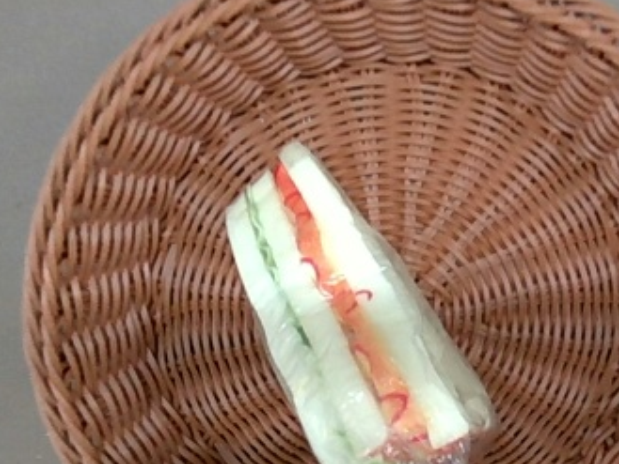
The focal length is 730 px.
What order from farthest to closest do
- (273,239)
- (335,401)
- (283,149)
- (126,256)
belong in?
1. (126,256)
2. (283,149)
3. (273,239)
4. (335,401)

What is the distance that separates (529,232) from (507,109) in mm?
54

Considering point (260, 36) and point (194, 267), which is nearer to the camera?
point (260, 36)

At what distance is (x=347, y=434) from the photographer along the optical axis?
0.22 meters

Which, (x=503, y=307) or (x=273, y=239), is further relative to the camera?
(x=503, y=307)

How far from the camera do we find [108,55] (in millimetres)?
352

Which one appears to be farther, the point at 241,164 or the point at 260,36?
the point at 241,164

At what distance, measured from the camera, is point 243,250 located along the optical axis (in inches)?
11.53

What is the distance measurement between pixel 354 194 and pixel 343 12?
0.07 meters

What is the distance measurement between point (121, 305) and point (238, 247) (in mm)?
69

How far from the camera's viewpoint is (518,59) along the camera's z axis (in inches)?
11.70

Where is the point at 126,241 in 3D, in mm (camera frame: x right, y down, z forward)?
(-77, 5, 327)

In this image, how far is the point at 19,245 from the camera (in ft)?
1.19

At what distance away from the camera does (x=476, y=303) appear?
319mm

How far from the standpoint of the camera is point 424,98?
1.048 feet

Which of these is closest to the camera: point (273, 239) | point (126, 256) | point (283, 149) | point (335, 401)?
point (335, 401)

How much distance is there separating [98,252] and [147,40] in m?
0.09

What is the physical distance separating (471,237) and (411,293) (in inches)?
3.13

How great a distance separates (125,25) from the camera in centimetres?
35.0

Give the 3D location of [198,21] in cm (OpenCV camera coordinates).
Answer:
(-4.0, -7.7, 28.6)

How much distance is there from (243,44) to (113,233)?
0.10 meters

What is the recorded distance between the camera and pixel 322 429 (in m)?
0.23

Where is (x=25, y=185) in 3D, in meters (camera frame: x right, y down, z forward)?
(-0.129, -0.020, 0.360)
